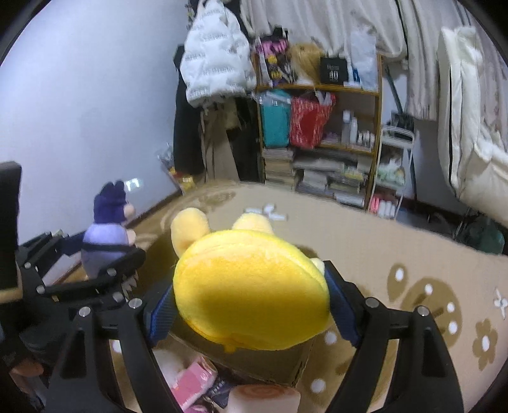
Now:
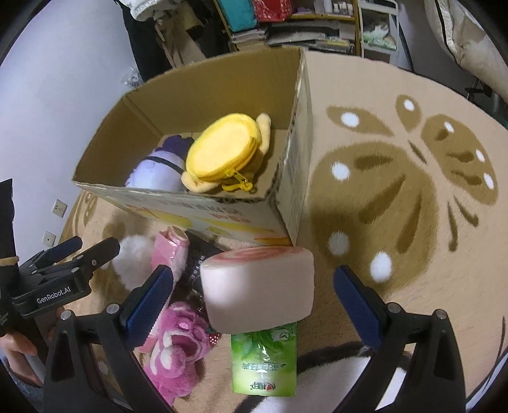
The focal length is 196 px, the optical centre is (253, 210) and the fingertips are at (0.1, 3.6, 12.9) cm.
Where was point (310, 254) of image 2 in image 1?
[298, 396]
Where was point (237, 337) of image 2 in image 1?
out of view
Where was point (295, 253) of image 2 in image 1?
[289, 395]
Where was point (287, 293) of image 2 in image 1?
out of view
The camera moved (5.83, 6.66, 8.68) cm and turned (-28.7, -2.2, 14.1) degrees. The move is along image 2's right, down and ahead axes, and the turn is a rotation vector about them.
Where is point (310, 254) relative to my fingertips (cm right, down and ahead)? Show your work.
Same point in image 1: (298, 396)
Lens distortion: too large to triangulate
Estimated depth ≈ 13.1 cm
Right of the camera ≈ 4.0 cm
Down from the camera ≈ 3.1 cm
Offset = (right, down, depth) - fingertips = (4.0, 3.1, 13.1) - (0.1, 3.6, 12.9) = (3.9, -0.5, 0.2) cm
If I closed now, would that point be between the fingertips? maybe
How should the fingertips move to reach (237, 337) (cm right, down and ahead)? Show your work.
Same point in image 1: out of view, so can't triangulate
Estimated depth ≈ 13.2 cm
Right of the camera ≈ -1.3 cm
Down from the camera ≈ 10.1 cm
Offset = (right, down, depth) - fingertips = (-1.3, 10.1, 13.2) - (0.1, 3.6, 12.9) = (-1.4, 6.5, 0.3) cm
If I closed now, would that point be between the fingertips? no
